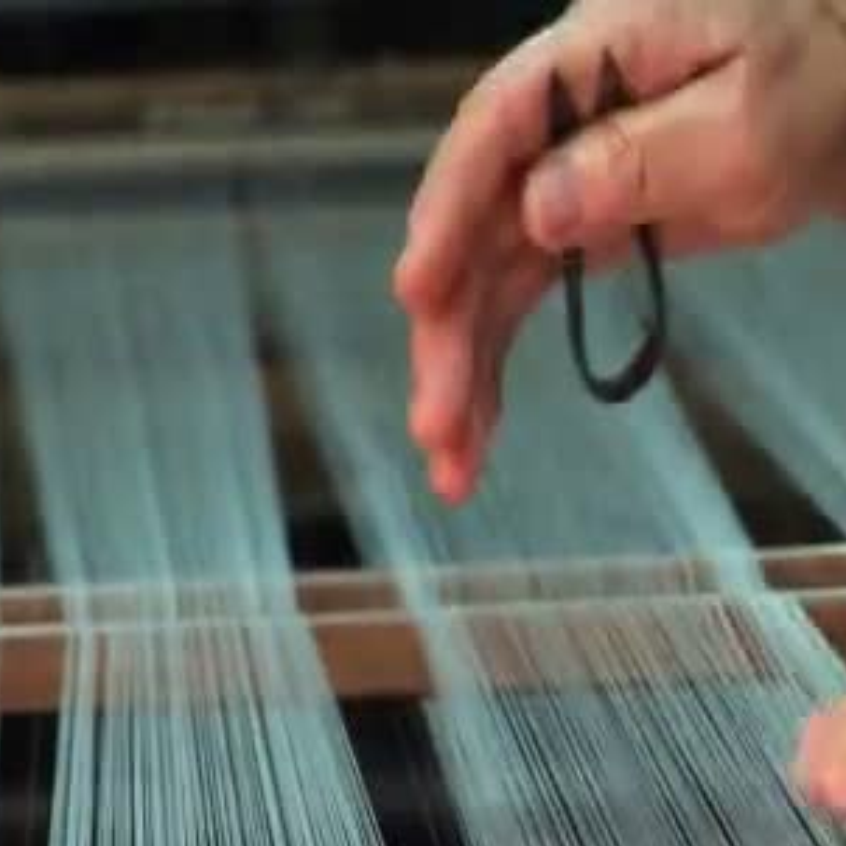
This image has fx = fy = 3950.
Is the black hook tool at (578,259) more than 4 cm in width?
no
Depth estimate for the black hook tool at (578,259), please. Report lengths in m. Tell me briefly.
The black hook tool at (578,259) appears at a camera distance of 1.209 m.
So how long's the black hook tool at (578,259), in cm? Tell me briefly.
Along its longest axis, the black hook tool at (578,259) measures 10.5 cm.
